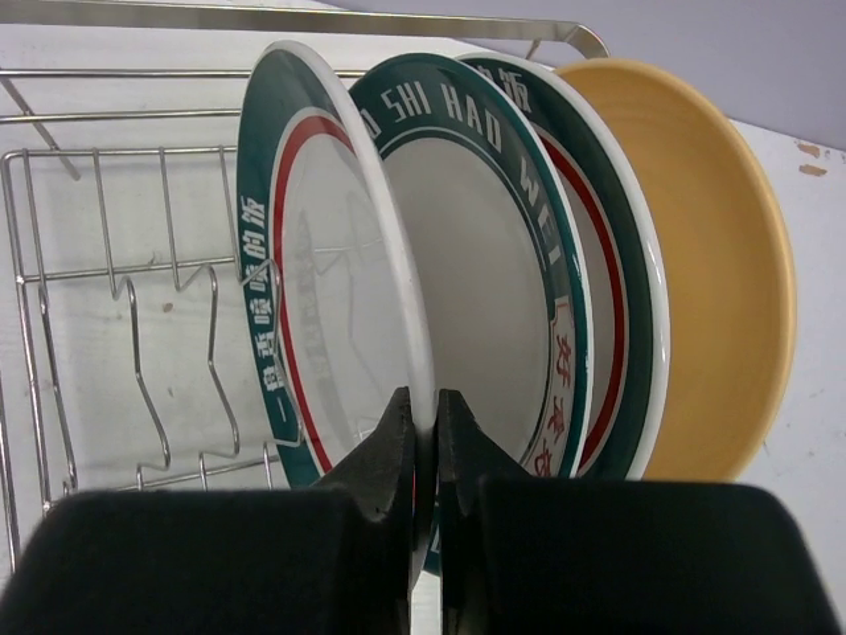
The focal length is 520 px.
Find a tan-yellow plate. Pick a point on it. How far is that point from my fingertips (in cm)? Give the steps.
Where the fingertips would meet: at (422, 402), depth ≈ 14.9 cm
Tan-yellow plate: at (711, 201), depth ≈ 17.5 cm
Forward = object depth - fingertip depth = 17.5 - 14.9 = 2.6 cm
Right of the fingertips ≈ 9.8 cm
Down from the fingertips ≈ -6.4 cm
Total distance = sqrt(forward^2 + right^2 + down^2) = sqrt(2.6^2 + 9.8^2 + (-6.4)^2) = 12.0 cm
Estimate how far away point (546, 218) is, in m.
0.142
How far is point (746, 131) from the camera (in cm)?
42.7
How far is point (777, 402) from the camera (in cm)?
15.7
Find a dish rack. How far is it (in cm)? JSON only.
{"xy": [122, 277], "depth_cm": 27.9}
